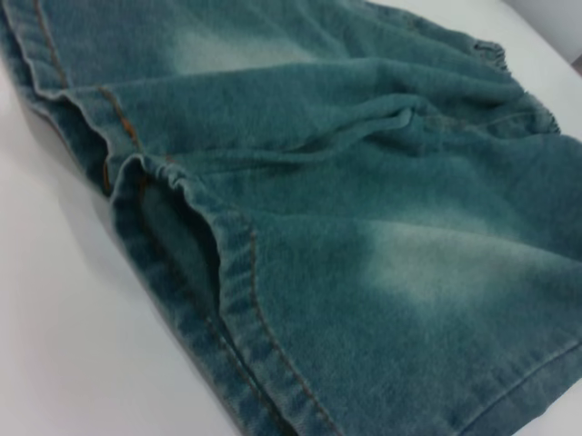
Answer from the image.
So is the shorts seen at <364, 228> further from the camera than 0.6 m, would you say? True or false? False
Quick one: depth of pixel <41, 324>? Tell me briefly. Looks like 0.175 m.
between pixel <248, 253> and pixel <409, 148> which is further from camera
Tell me briefly. Farther: pixel <409, 148>
How far is pixel <573, 247> from me, looking through this camera? Answer in a sentence. It's roughly 0.384 m from the lens.
For this image, determine the depth of pixel <467, 381>. Answer in a sentence. It's roughly 0.261 m from the lens.
